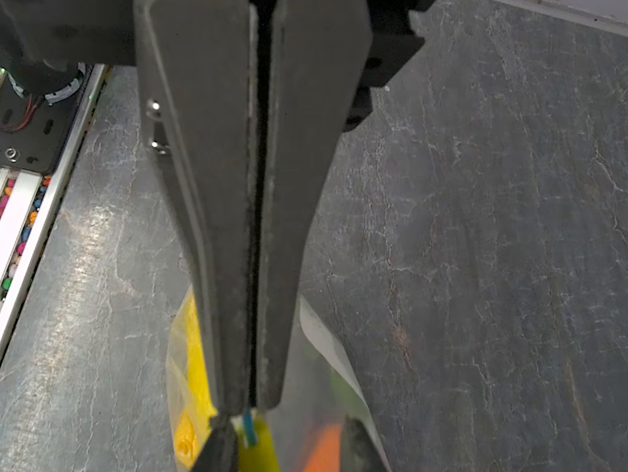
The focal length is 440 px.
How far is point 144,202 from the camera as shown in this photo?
41.9cm

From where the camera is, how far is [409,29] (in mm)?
117

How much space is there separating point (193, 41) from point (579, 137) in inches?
22.41

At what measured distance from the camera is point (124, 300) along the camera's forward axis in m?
0.40

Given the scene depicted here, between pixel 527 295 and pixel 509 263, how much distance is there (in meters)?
0.03

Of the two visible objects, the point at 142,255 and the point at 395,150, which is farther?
the point at 395,150

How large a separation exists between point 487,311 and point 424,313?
0.215 ft

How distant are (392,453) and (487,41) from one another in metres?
0.45

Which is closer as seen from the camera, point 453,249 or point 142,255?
point 142,255

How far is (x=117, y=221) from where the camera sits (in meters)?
0.41

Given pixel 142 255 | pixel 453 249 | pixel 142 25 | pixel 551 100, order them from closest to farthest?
pixel 142 25
pixel 142 255
pixel 453 249
pixel 551 100

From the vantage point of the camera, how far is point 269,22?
3.54 inches

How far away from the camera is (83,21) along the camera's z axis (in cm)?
8.7

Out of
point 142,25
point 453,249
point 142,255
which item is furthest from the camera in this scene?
point 453,249

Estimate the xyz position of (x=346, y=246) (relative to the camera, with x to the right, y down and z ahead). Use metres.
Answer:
(0.031, 0.008, 0.448)

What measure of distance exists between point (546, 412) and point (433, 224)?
19.2 cm

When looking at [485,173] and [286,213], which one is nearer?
[286,213]

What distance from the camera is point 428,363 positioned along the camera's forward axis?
436 millimetres

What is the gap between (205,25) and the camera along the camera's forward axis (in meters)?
0.08

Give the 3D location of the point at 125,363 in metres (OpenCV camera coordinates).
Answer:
(-0.165, 0.102, 0.385)

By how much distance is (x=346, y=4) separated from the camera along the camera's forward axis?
0.09m

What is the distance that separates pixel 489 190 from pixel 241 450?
0.46 metres

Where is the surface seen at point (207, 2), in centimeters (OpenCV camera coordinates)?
(-2.0, -4.1, 7.8)
